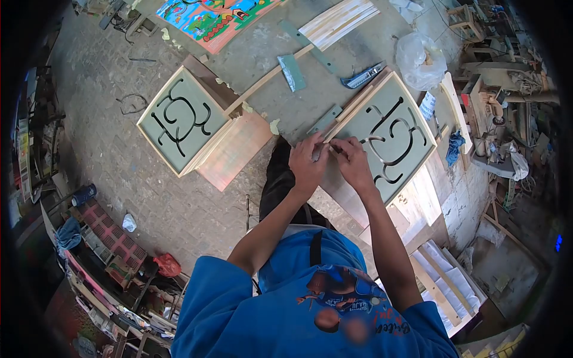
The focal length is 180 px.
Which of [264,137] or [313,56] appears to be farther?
[264,137]

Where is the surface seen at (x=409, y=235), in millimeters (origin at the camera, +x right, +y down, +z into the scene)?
(476, 228, 597)

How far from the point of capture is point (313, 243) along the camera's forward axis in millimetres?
386

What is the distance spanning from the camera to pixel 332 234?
48.4 centimetres

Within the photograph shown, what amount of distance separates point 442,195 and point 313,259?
62.7cm

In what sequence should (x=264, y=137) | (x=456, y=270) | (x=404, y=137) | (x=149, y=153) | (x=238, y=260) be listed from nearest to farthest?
(x=238, y=260)
(x=404, y=137)
(x=264, y=137)
(x=149, y=153)
(x=456, y=270)

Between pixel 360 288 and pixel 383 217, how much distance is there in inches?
6.16

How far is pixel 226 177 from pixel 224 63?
1.851 feet

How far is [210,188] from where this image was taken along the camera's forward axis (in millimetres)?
1234

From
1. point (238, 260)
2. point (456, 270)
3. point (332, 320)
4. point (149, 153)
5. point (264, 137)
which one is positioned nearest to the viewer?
point (332, 320)

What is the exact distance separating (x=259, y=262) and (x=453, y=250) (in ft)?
9.287

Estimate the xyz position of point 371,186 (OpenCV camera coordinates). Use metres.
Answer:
(0.169, 0.018, 0.359)

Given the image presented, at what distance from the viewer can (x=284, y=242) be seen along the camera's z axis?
0.412m

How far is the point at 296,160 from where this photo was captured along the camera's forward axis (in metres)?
0.415

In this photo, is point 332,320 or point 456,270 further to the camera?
point 456,270

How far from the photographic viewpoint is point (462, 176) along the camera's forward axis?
136.2 cm

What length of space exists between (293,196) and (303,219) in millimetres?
138

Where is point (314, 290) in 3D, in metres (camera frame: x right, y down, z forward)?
(0.040, 0.191, 0.268)

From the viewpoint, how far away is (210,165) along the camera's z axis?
31.45 inches

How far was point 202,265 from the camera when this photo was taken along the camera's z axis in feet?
0.865

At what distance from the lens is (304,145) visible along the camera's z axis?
0.405 meters

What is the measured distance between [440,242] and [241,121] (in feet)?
8.544

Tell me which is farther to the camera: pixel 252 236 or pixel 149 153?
pixel 149 153
